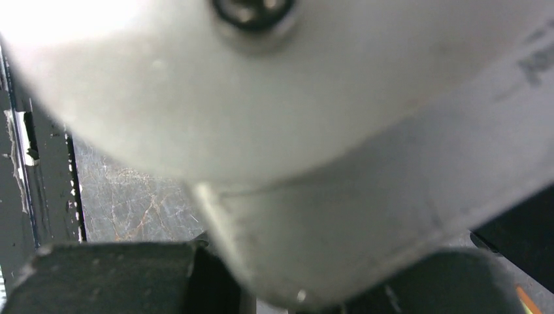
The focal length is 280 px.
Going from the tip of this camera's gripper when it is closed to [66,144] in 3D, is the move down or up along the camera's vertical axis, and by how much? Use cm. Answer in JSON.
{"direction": "up", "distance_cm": 3.4}

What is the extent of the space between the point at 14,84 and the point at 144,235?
9.72 inches

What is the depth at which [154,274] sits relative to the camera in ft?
0.104

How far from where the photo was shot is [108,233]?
0.385 metres

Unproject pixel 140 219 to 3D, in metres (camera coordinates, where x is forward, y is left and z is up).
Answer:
(0.383, 0.184, -0.084)

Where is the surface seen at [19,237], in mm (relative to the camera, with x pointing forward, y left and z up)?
(380, 347, -108)

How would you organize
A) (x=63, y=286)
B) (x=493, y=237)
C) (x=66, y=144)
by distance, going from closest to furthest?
(x=63, y=286) < (x=493, y=237) < (x=66, y=144)

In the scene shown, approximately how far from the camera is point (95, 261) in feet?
0.107

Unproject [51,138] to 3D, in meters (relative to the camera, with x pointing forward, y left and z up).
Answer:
(0.361, 0.289, 0.025)

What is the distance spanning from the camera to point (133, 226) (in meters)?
0.384

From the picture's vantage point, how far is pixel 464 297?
3.0cm

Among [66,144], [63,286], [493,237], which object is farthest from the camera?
[66,144]

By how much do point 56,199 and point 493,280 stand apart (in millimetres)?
470

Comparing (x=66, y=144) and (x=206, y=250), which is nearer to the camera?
(x=206, y=250)

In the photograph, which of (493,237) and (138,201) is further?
(138,201)

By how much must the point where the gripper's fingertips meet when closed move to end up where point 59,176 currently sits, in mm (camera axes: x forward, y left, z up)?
(221, 284, -8)

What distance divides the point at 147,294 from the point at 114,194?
15.82 inches

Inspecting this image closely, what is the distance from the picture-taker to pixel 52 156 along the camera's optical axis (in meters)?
0.365

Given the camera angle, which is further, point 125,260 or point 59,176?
point 59,176

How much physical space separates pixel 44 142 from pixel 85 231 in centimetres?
12.8

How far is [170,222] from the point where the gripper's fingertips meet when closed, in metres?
0.284

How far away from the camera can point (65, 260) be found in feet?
0.108

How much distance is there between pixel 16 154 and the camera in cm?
36.1

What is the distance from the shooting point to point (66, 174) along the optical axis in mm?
370

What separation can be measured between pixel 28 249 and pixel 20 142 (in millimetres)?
147

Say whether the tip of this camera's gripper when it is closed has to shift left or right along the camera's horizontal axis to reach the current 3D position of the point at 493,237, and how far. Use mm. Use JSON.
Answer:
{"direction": "right", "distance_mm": 161}

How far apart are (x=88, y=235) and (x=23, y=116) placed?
17.3 cm
